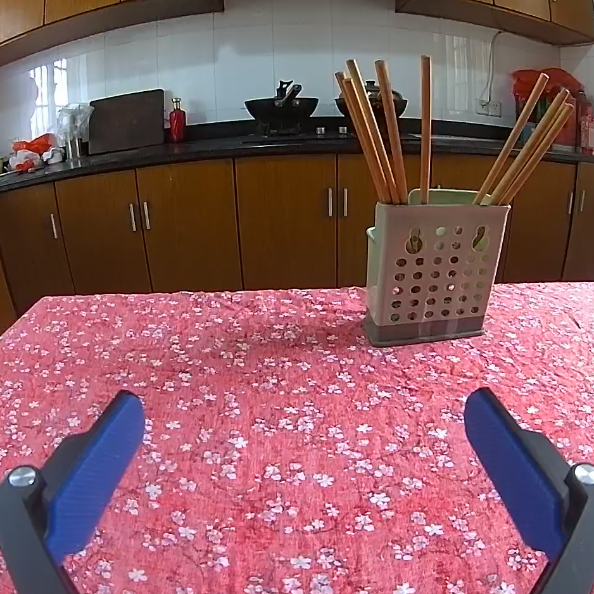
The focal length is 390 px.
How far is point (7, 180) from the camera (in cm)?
133.0
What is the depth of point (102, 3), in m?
1.172
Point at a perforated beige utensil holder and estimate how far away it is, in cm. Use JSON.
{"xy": [432, 258], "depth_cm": 34.2}
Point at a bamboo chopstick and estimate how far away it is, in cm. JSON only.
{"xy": [562, 117], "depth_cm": 26.0}
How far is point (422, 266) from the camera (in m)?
0.345
